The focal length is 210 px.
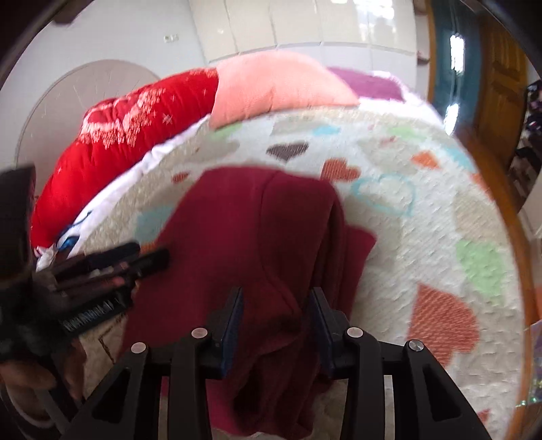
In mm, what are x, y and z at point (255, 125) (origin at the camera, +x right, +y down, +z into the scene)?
(-41, -275, 448)

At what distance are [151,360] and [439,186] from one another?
367 millimetres

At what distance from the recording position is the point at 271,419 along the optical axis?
95 mm

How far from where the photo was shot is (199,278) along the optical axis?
166mm

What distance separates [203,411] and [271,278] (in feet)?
0.353

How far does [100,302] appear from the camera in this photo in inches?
3.11

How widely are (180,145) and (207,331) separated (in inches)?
22.12

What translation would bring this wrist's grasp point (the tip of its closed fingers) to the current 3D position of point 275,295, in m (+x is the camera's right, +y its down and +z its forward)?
(0.001, 0.001, 0.008)

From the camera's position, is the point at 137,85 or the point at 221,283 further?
the point at 137,85

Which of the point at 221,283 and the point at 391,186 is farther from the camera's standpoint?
the point at 391,186

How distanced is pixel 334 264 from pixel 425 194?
0.204m

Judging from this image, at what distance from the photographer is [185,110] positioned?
52.6 centimetres

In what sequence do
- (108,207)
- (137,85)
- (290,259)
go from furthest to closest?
(137,85) > (108,207) > (290,259)

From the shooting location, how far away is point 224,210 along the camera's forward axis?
20.4 cm

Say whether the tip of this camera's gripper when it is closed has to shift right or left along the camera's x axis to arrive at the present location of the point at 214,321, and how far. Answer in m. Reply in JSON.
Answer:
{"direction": "left", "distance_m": 0.027}

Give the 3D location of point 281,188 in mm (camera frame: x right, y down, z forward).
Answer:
(8, -50, 196)

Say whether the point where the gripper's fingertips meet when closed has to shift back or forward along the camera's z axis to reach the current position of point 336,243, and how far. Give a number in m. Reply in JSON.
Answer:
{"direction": "forward", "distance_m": 0.030}

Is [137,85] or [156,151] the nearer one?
[156,151]

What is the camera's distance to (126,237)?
29.0 centimetres

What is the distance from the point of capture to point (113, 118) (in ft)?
1.302

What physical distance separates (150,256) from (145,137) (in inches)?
20.15

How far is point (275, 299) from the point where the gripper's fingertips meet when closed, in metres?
0.007

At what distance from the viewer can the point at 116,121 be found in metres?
0.394

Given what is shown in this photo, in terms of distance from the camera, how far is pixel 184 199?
0.243 meters

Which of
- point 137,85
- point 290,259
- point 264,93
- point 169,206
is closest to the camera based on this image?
point 290,259

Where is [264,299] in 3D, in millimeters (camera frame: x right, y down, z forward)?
(-6, 40, 137)

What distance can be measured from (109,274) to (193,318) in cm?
7.2
